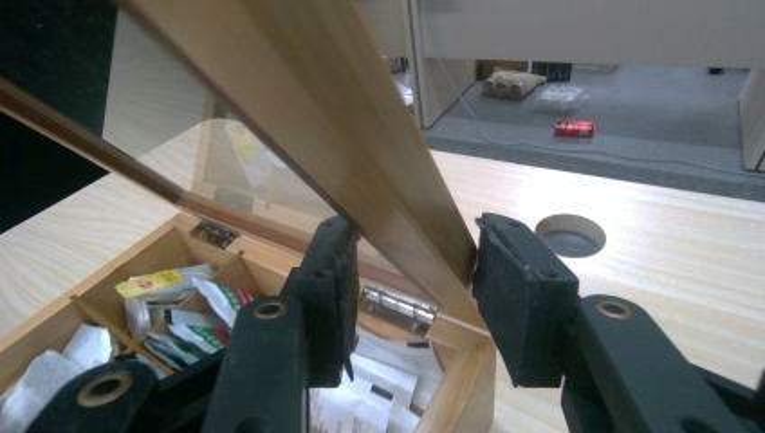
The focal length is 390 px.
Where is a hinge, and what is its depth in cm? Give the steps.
Position in the image: (405, 311)
Endpoints: (391, 323), (401, 296)
Span in the image = √((401 − 391)² + (323 − 296)²) = 29 px
Real span ≈ 1.3 cm
Depth = focal length × real span / span in the image = 390 × 1.3 / 29 = 17.5 cm
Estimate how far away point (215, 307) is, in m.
0.19
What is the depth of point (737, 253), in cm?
26.2
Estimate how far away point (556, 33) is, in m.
1.28
